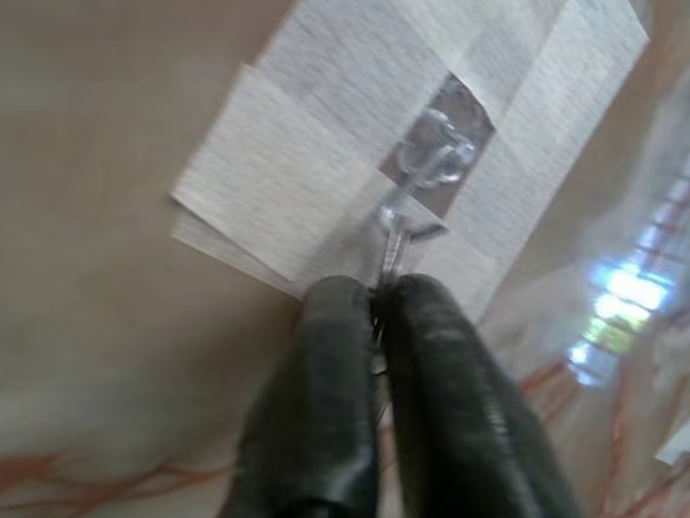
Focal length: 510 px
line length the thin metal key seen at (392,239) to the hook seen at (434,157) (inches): 0.8
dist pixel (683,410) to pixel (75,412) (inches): 11.6
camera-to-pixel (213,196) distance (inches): 3.6
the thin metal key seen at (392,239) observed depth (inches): 4.6
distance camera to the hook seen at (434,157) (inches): 4.5
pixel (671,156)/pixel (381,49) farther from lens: pixel (671,156)
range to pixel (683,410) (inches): 10.7
